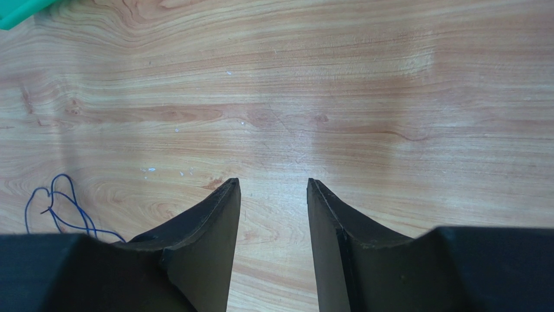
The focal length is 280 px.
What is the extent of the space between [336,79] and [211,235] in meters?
0.140

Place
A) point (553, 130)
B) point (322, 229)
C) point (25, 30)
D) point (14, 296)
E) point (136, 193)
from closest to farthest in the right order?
1. point (14, 296)
2. point (322, 229)
3. point (553, 130)
4. point (136, 193)
5. point (25, 30)

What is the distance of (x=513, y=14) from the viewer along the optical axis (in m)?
0.144

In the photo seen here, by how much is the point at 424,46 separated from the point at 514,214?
0.110 m

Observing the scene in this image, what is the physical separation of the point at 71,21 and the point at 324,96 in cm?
27.4

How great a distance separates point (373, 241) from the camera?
67 mm

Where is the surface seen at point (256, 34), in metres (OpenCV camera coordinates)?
(-0.013, -0.088, 0.203)

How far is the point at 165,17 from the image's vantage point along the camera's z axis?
9.17 inches

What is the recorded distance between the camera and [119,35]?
0.845ft

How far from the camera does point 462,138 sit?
163 millimetres

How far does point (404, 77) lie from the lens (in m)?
0.170

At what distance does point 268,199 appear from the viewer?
22.5 cm

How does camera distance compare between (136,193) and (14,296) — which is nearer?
(14,296)

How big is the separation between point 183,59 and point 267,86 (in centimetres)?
8.1

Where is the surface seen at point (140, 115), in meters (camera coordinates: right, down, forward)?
(-0.128, -0.038, 0.266)

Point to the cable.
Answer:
[59,206]

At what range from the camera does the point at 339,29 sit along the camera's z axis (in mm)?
180

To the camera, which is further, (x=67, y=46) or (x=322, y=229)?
(x=67, y=46)
